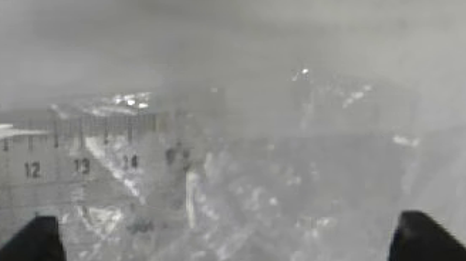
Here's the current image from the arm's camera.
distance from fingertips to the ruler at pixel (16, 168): 2.0 inches
